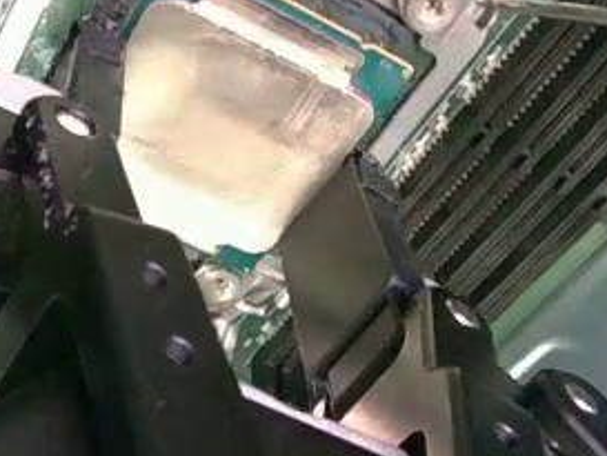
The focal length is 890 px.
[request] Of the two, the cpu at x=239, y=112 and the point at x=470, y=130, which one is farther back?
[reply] the point at x=470, y=130
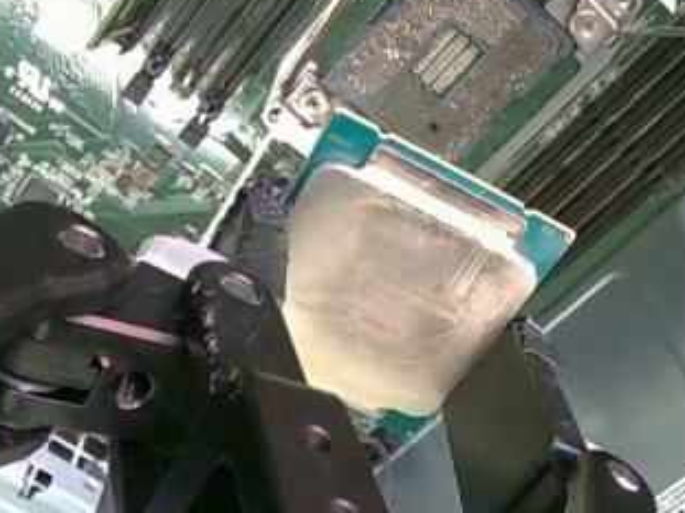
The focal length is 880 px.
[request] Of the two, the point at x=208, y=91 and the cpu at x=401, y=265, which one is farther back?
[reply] the point at x=208, y=91
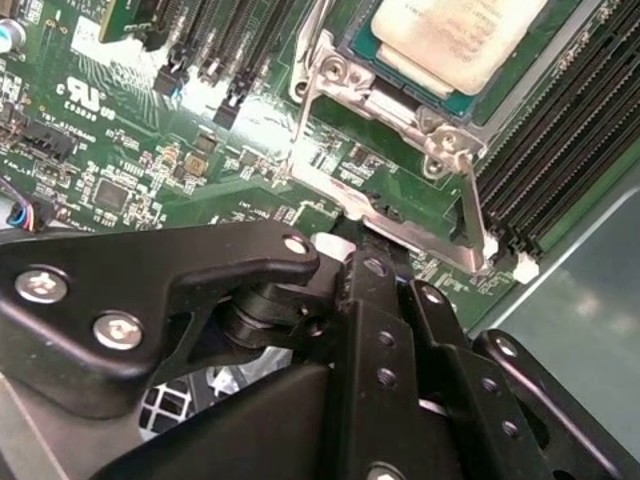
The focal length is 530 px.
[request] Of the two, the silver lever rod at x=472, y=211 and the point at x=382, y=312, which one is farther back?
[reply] the silver lever rod at x=472, y=211
